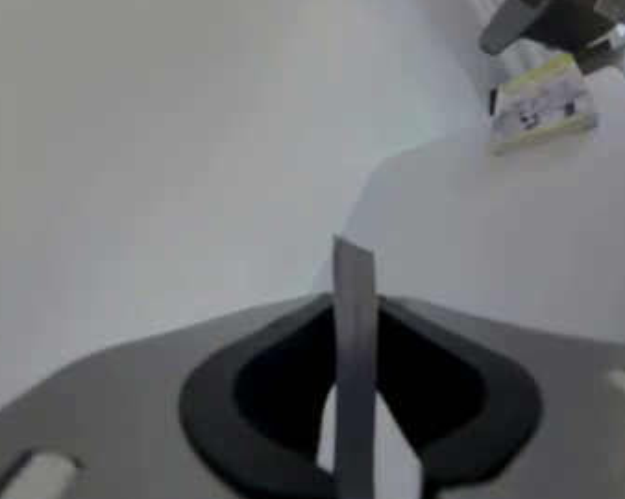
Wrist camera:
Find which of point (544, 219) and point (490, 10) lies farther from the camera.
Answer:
Point (490, 10).
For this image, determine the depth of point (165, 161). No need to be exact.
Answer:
About 42 centimeters.
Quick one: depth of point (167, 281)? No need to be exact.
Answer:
About 42 centimeters.
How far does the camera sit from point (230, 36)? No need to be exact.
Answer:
About 48 centimeters.
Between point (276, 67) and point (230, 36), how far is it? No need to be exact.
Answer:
About 13 centimeters.
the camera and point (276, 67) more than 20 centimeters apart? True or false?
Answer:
True.
